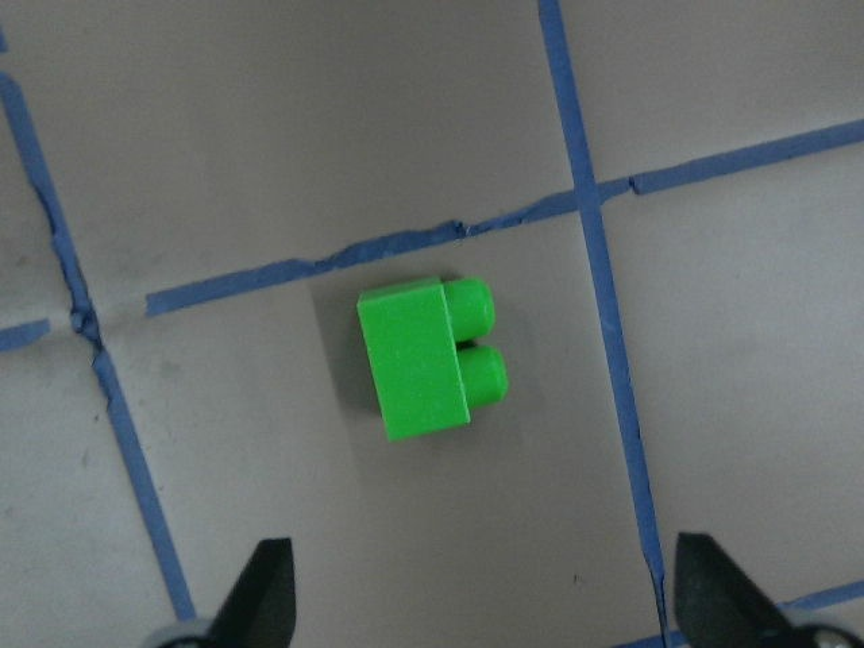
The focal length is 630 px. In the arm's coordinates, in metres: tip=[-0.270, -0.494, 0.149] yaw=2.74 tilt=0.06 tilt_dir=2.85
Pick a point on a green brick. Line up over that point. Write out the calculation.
Green brick: at (429, 381)
Where the gripper would land: (447, 428)
Offset right in the picture ≈ -0.007 m
Offset up in the picture ≈ 0.021 m
Picture right, in the arm's axes = (cos(yaw), sin(yaw)) = (cos(2.74), sin(2.74)) = (-0.920, 0.391)
Picture up, in the arm's axes = (-sin(yaw), cos(yaw)) = (-0.391, -0.920)
Move = offset right * picture right + offset up * picture up = -0.007 * (-0.920, 0.391) + 0.021 * (-0.391, -0.920) = (-0.002, -0.022) m
Goal = tip + move = (-0.270, -0.494) + (-0.002, -0.022) = (-0.272, -0.516) m
Distance to move = sqrt((-0.002)^2 + (-0.022)^2) = 0.022 m
Lined up before moving (within 0.02 m)? 0.022 >= 0.02, so no
